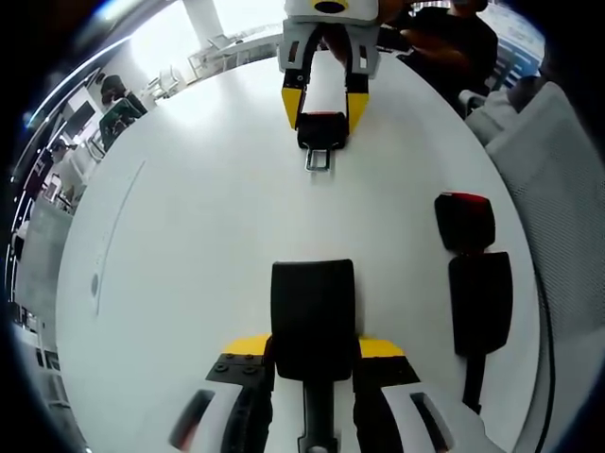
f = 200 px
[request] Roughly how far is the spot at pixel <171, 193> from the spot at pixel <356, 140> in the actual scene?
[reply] about 0.229 m
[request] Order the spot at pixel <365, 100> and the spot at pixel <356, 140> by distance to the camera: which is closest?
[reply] the spot at pixel <365, 100>
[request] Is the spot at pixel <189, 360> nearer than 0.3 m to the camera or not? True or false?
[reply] true
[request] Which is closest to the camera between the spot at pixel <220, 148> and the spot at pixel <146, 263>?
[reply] the spot at pixel <146, 263>
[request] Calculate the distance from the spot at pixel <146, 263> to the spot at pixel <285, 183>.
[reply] about 0.181 m
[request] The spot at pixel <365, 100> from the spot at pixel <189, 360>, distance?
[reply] about 0.288 m
